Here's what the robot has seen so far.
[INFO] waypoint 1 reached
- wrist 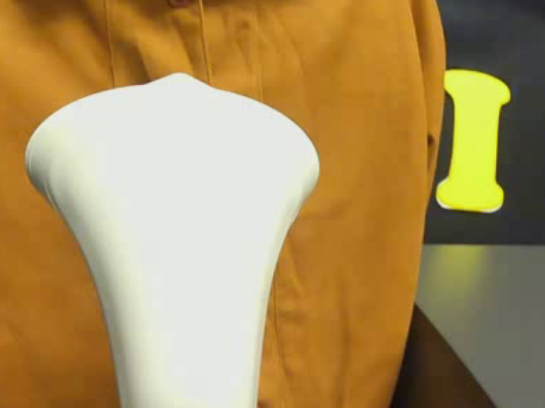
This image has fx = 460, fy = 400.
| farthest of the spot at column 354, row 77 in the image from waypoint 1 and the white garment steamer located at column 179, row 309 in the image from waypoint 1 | spot at column 354, row 77 in the image from waypoint 1 |
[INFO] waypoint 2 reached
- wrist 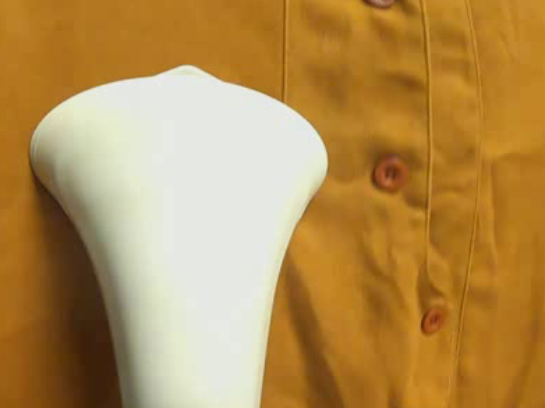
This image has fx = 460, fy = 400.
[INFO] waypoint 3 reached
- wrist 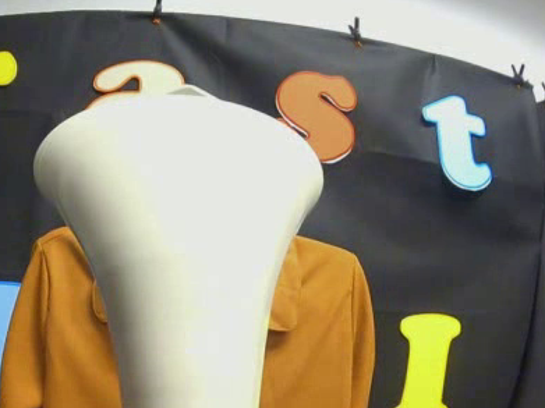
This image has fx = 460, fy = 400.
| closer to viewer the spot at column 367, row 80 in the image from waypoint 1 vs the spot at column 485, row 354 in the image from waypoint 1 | spot at column 485, row 354 in the image from waypoint 1 |
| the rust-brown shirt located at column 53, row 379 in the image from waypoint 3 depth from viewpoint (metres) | 0.406 |
